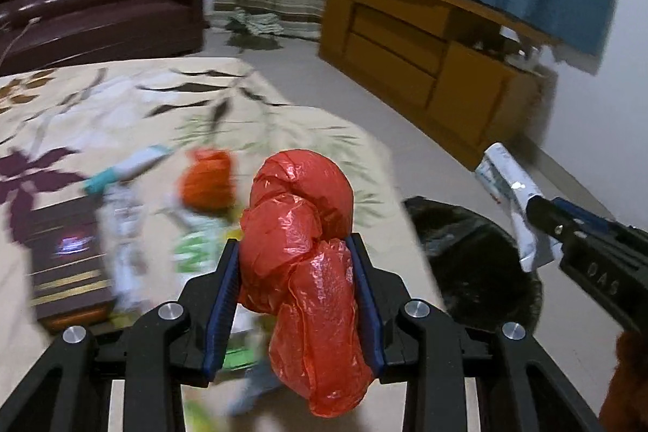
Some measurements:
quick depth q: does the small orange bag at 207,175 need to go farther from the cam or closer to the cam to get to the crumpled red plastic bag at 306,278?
closer
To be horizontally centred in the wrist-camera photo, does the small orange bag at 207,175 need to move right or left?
right
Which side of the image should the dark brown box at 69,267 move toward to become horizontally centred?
right
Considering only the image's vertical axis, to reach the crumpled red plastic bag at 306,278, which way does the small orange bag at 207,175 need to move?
down
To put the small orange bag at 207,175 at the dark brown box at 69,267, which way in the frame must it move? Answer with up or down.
down
